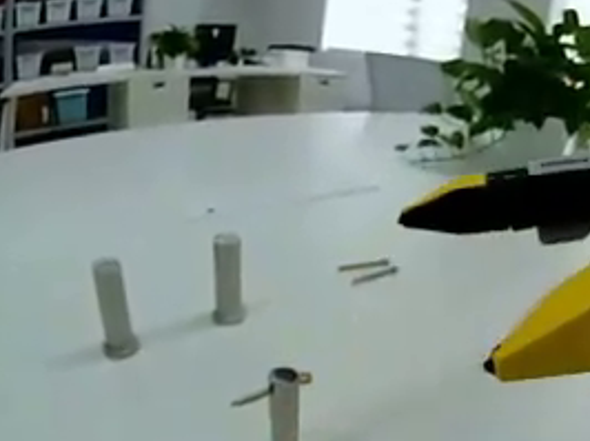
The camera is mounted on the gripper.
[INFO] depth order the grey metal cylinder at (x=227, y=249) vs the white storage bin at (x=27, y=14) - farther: the white storage bin
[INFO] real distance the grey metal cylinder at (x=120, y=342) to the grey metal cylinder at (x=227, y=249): 10cm
